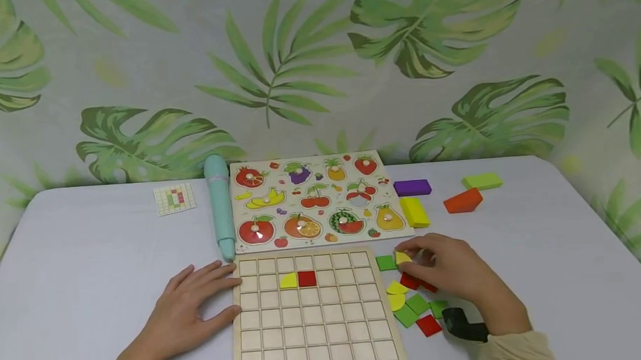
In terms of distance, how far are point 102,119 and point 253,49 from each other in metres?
0.267

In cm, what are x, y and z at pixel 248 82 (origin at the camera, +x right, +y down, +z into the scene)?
(-10.8, -16.1, 50.6)

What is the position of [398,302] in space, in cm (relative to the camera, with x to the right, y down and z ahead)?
(11.0, 19.4, 48.7)

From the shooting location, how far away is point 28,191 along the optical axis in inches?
22.13

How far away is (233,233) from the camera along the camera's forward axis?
0.526 m

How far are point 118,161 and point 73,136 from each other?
0.086m

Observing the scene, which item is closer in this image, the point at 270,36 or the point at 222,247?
the point at 270,36

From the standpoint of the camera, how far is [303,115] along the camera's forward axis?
0.590 meters

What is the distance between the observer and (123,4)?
15.06 inches

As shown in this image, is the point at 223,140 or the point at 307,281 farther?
the point at 223,140

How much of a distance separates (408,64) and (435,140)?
190 mm

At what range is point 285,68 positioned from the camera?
501mm

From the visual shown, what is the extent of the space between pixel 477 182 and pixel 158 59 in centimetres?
57.2

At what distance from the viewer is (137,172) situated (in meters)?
0.598

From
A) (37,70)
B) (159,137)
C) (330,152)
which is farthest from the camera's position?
(330,152)

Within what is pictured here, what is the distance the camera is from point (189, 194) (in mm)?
600

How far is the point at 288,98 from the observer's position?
55.1cm

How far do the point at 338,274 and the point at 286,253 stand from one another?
0.088 meters

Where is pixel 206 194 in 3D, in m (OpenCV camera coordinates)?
(-0.213, 0.030, 0.608)

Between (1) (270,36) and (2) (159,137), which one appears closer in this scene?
(1) (270,36)

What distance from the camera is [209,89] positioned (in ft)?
1.651

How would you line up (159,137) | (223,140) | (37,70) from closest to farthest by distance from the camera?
(37,70), (159,137), (223,140)

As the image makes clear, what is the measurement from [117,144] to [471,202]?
0.613m
